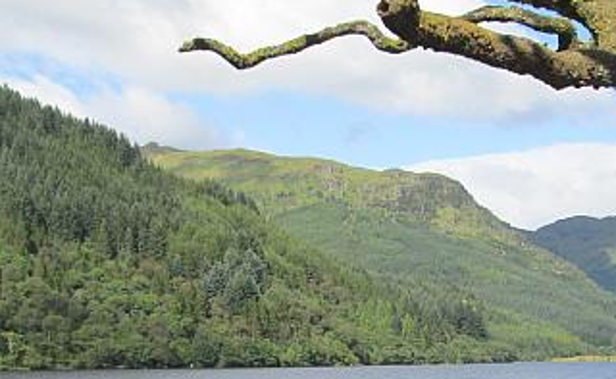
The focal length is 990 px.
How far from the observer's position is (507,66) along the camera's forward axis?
26.1ft

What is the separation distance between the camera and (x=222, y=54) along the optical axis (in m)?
8.92

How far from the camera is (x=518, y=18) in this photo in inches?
347

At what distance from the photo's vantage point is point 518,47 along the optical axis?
7.88 m

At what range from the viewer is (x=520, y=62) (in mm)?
7966

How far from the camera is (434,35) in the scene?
7.47 meters
